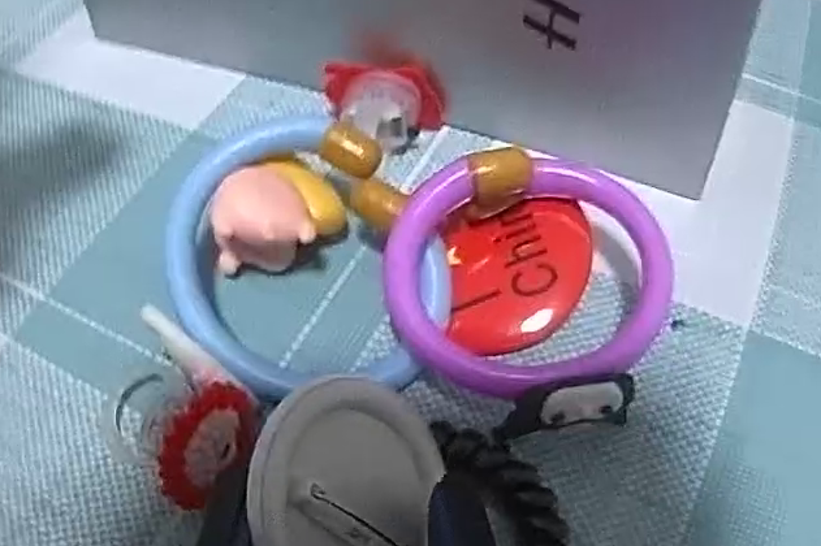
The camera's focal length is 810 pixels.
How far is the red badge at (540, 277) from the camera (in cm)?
15.9
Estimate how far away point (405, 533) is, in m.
0.118
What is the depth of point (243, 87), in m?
0.210
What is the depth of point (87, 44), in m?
0.229
